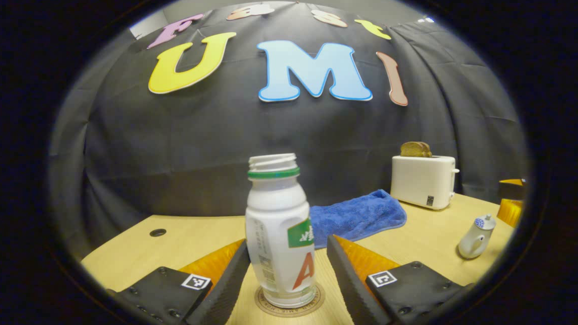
distance between the point at (216, 224) and the point at (386, 120) (cm): 71.2
the point at (386, 120) depth from viewpoint (cm): 51.3
camera distance difference the point at (331, 229) vs the point at (254, 283) (cm): 13.6
camera-to-point at (302, 105) distance (cm): 45.8
measured depth of the point at (310, 116) (cm): 46.6
which farther the point at (216, 224) vs the point at (278, 268): point at (216, 224)
